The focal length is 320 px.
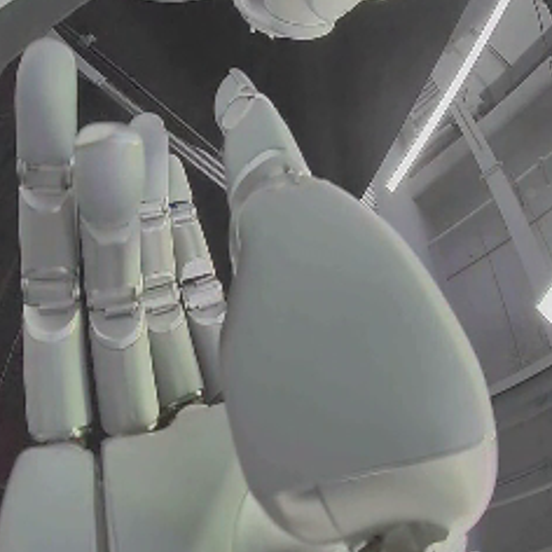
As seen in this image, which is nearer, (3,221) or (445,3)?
(3,221)

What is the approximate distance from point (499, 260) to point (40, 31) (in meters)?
2.945

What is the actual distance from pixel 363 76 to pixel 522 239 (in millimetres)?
1478

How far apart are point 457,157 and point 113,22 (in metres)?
3.222

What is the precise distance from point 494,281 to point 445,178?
1.096m

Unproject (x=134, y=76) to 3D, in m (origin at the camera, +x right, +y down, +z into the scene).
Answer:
(-0.515, -0.566, 0.967)

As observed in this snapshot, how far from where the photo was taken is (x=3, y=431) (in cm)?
51.1

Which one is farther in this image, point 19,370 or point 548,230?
point 548,230

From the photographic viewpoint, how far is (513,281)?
84.34 inches

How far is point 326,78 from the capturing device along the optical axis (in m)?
1.164

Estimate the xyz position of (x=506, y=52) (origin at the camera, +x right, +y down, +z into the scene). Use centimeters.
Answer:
(251.8, -179.9, 248.8)

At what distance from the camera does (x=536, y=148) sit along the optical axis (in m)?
2.078

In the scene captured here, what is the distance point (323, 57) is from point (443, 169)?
8.212ft

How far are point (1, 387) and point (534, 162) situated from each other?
334.5 centimetres

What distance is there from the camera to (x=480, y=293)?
7.725 ft

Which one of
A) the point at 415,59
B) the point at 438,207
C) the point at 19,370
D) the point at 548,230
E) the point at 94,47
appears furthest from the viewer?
the point at 438,207

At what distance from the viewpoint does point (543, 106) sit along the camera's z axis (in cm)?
201.2

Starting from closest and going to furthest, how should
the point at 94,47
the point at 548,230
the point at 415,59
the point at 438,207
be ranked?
the point at 94,47, the point at 415,59, the point at 548,230, the point at 438,207

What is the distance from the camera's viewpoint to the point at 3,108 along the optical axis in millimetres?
631

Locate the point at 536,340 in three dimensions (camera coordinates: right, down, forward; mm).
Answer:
(1922, 458, 1894)

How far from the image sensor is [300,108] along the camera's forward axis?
3.961 ft

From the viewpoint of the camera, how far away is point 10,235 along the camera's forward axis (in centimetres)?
61.1

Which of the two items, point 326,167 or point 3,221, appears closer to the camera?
point 3,221
